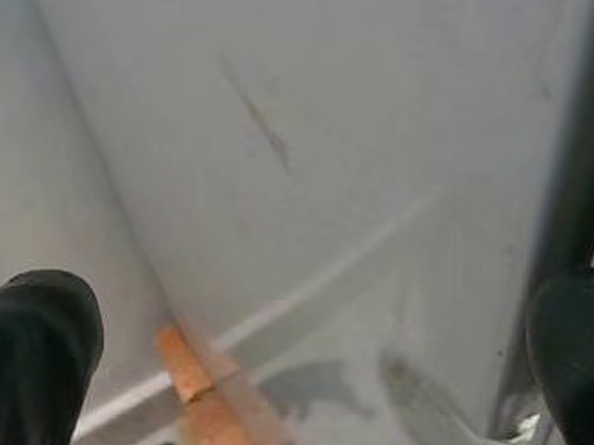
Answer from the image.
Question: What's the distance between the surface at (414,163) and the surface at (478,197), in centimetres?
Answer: 1.9 centimetres

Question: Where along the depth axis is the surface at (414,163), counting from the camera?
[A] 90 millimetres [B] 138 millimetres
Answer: [B]

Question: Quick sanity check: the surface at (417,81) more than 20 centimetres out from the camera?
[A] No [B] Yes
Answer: [A]

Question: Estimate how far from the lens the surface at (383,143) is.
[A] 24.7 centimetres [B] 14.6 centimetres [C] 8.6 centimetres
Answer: [B]

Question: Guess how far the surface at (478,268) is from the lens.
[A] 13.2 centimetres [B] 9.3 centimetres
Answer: [A]

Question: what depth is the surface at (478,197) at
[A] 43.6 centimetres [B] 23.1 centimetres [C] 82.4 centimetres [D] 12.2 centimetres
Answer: [D]

